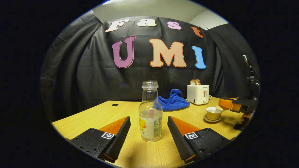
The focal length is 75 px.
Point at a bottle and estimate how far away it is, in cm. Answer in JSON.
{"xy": [150, 116], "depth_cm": 14.4}
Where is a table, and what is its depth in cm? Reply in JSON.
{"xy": [93, 116], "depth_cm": 27.5}
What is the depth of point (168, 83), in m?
0.620
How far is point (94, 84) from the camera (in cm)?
59.1
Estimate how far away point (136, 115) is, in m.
0.350
